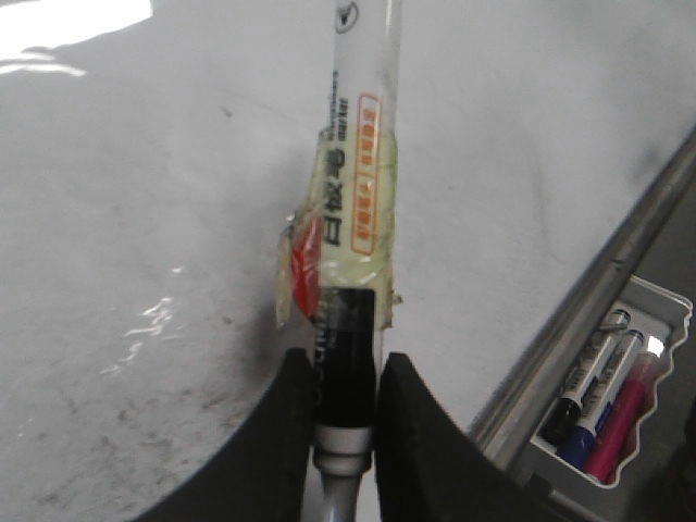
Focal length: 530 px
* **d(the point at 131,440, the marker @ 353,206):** 7.6 cm
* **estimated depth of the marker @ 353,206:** 11.0 cm
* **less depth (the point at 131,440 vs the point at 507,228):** the point at 131,440
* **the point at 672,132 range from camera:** 34.7 cm
